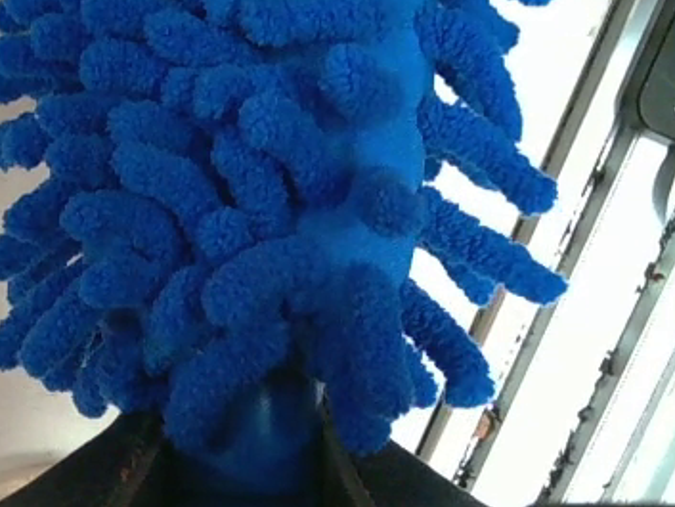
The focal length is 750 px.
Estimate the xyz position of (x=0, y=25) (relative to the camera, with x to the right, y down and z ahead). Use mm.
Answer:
(-57, -39, 124)

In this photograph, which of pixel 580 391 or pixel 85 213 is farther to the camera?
pixel 580 391

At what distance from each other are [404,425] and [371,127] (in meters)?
0.170

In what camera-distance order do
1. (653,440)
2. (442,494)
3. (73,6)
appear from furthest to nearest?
(653,440), (73,6), (442,494)

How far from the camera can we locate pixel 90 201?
0.343ft

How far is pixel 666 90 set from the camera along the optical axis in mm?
243

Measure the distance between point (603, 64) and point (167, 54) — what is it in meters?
0.183

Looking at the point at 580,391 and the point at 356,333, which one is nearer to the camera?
the point at 356,333

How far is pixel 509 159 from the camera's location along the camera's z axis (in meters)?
0.112

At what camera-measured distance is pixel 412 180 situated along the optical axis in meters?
0.108

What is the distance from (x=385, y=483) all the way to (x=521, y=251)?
41 millimetres

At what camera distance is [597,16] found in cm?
24.7

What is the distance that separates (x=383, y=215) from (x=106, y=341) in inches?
1.84

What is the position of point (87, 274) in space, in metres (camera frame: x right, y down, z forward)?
(-0.036, 0.003, 0.104)

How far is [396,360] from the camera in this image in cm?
10.1

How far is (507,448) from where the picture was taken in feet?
0.850

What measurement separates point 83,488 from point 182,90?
0.177 feet

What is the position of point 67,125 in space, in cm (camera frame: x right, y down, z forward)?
(-4.0, -1.9, 10.9)

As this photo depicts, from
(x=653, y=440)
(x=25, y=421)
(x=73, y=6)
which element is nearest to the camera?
(x=73, y=6)

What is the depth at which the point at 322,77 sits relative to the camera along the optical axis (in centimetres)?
10.0

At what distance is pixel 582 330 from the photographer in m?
0.257
